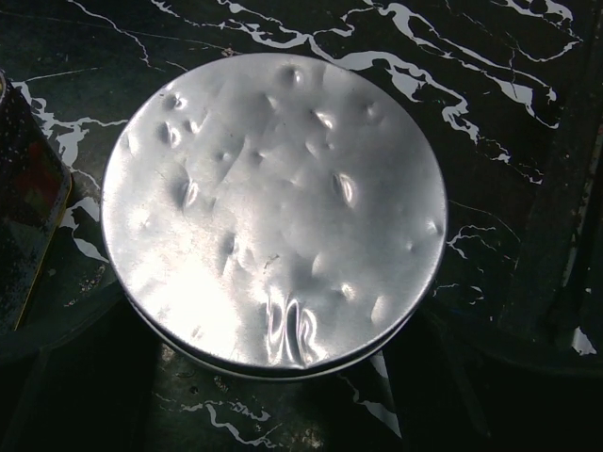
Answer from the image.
the round tin located at (273, 202) observed depth (cm)	9.1
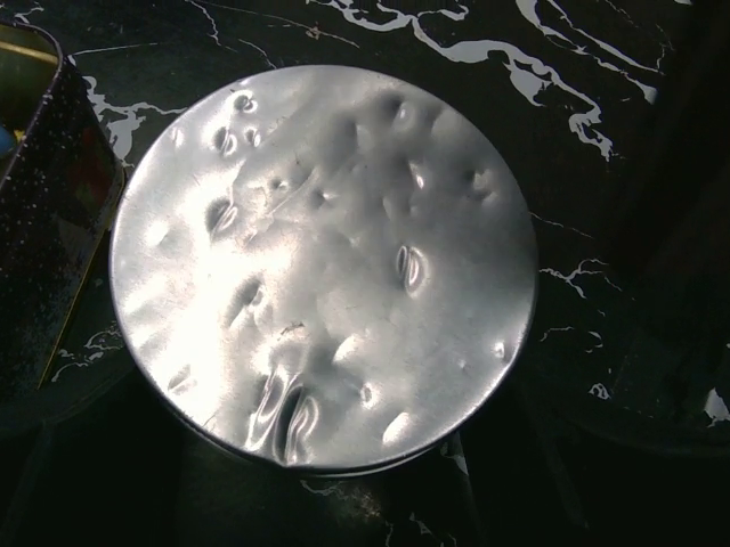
the round silver tin located at (324, 268) observed depth (cm)	8.5
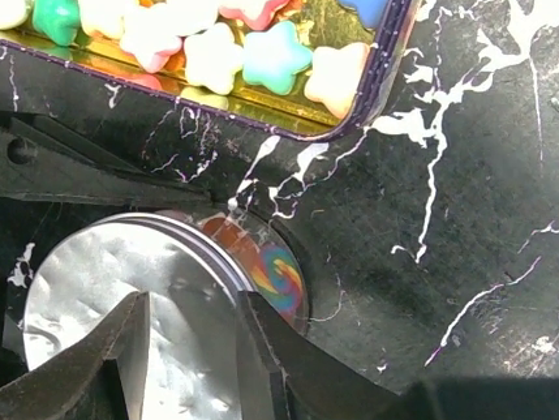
the dark rectangular tin located at (400, 31) observed depth (cm)	15.3
